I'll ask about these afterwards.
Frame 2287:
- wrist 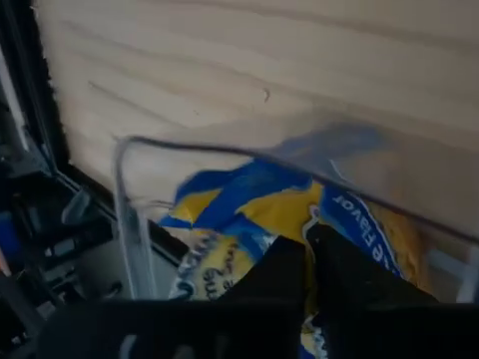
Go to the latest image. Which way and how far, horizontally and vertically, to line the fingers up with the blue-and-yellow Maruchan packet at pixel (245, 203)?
left by 2.3 cm, up by 1.0 cm
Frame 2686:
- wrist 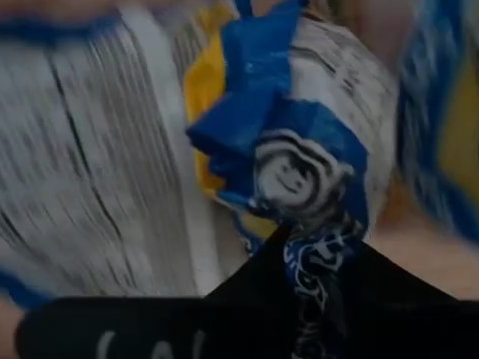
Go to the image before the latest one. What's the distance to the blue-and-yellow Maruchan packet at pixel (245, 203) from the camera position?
11.2 cm
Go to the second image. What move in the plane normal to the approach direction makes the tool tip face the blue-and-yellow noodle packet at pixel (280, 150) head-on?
left by 1.1 cm, up by 3.4 cm
